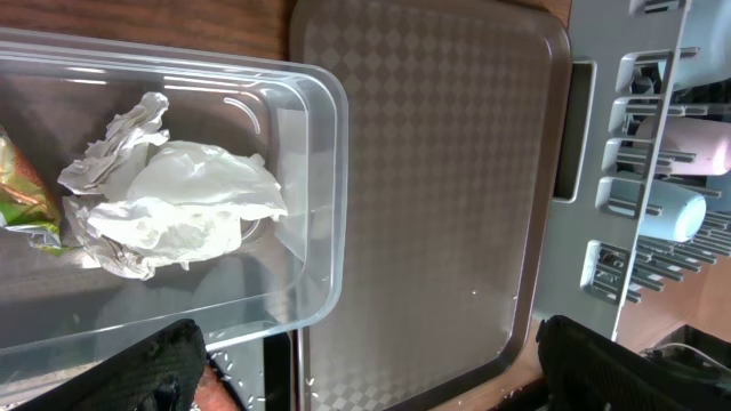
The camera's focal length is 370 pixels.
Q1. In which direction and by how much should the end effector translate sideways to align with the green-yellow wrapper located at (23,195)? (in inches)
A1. Left: 6.2in

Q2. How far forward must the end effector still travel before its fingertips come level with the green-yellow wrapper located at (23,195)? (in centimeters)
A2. 8.2cm

